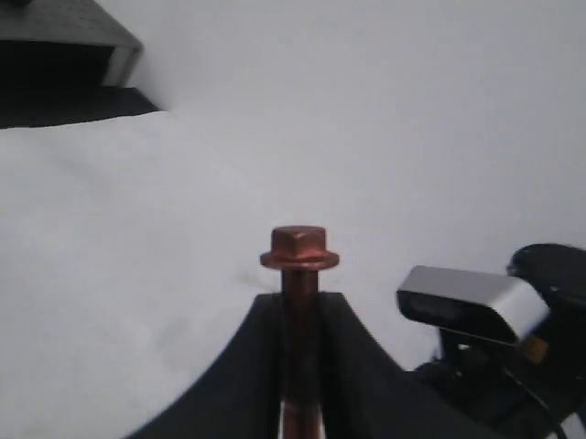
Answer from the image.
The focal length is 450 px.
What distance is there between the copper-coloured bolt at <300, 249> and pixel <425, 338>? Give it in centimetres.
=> 62.6
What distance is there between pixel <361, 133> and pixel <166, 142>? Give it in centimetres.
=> 32.3
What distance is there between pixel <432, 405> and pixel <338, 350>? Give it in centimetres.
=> 2.2
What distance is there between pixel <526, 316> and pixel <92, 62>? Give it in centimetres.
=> 70.0
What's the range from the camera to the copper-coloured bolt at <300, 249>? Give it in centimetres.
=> 10.9
